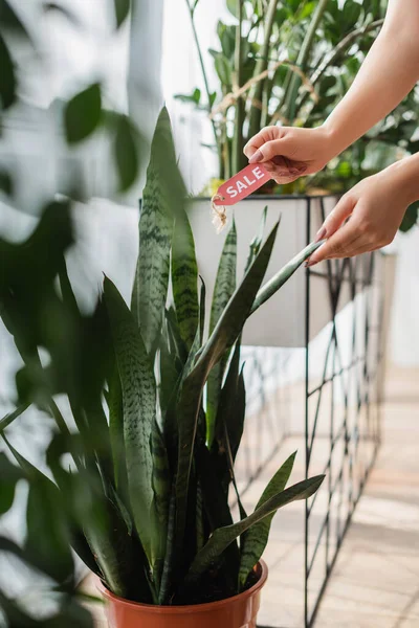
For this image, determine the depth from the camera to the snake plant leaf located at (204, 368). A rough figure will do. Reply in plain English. Depth: 1.24 metres.
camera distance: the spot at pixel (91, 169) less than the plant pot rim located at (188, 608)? Yep
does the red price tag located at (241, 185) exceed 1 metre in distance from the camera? Yep
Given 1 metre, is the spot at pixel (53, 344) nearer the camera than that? Yep
